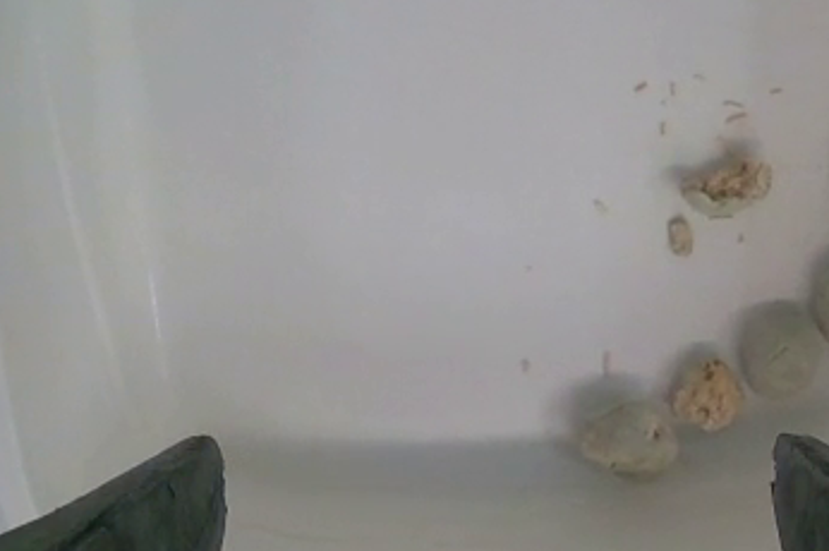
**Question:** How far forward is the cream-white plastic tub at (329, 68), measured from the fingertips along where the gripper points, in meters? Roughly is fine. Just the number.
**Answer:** 0.20

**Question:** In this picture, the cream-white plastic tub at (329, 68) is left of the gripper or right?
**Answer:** left

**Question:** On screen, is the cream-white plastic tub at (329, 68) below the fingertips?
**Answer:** no

